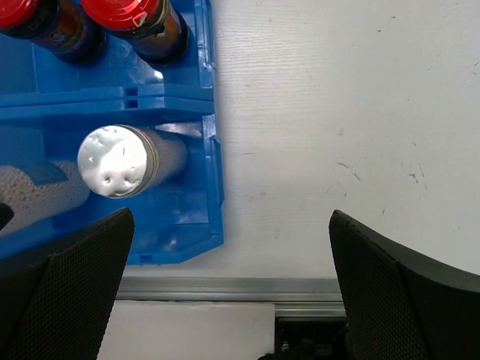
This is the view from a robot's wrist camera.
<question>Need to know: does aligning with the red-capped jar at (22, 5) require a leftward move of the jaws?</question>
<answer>yep</answer>
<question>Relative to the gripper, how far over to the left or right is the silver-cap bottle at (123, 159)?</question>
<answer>left by 0.087 m</answer>
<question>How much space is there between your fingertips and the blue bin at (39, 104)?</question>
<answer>0.245 m</answer>
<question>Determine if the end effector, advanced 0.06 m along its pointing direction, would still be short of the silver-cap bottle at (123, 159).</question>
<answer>yep</answer>
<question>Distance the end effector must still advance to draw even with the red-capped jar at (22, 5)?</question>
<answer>0.191 m</answer>
